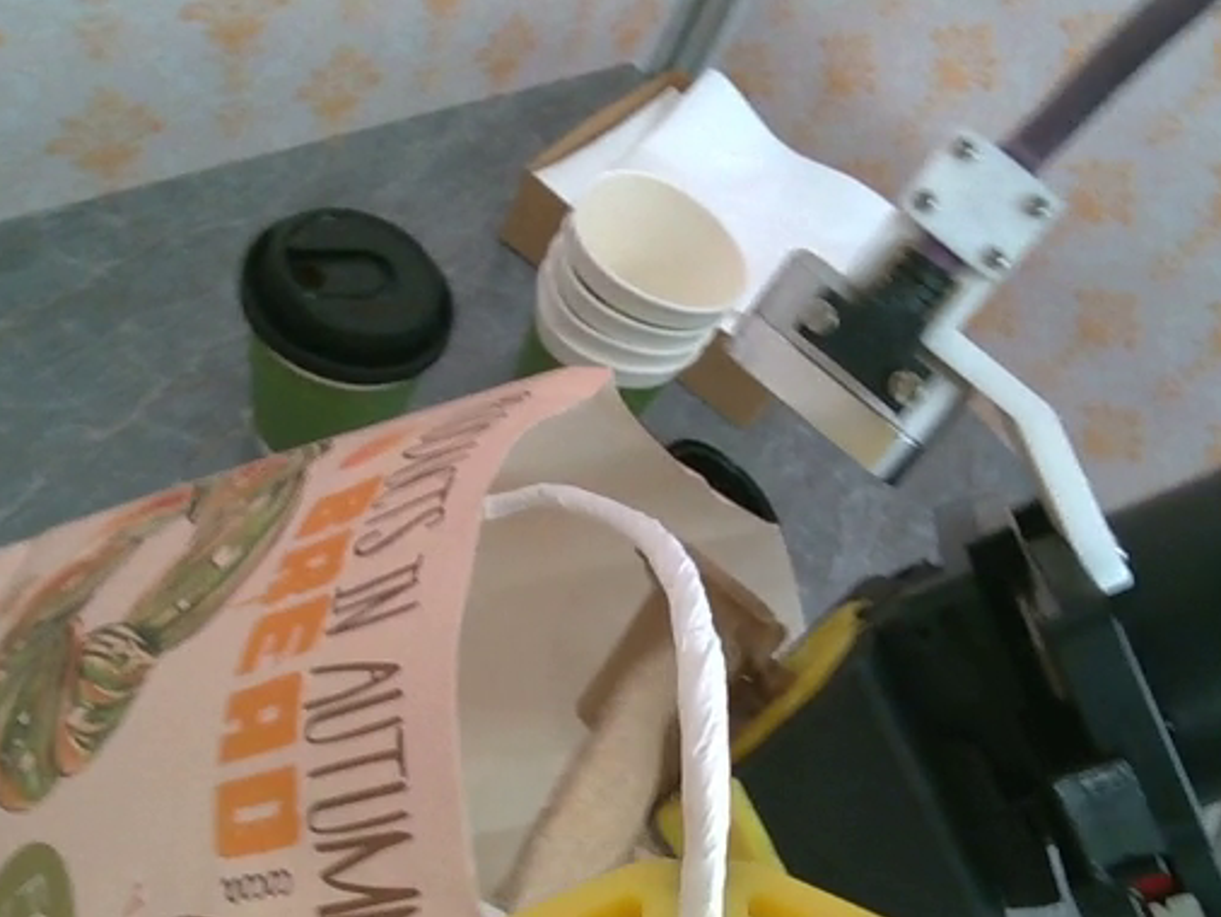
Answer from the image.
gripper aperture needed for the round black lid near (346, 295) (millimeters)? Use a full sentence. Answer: The real-world width of the round black lid near (346, 295) is close to 85 millimeters.
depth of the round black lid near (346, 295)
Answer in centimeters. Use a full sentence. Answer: Along the camera's viewing axis, the round black lid near (346, 295) is 39.2 centimeters out.
